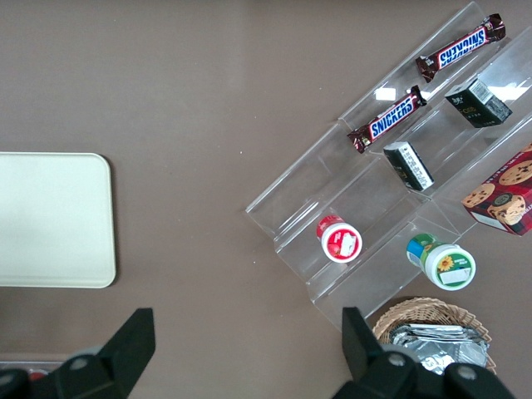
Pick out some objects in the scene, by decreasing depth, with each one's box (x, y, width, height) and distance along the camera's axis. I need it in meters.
1. wicker basket: [373, 298, 123, 75]; 0.611 m
2. clear acrylic display rack: [246, 2, 286, 326]; 0.597 m
3. chocolate bar: [347, 86, 79, 67]; 0.511 m
4. chocolate bar: [383, 141, 51, 50]; 0.437 m
5. red white small jar: [317, 214, 45, 49]; 0.408 m
6. white sunflower-label jar: [406, 234, 70, 57]; 0.376 m

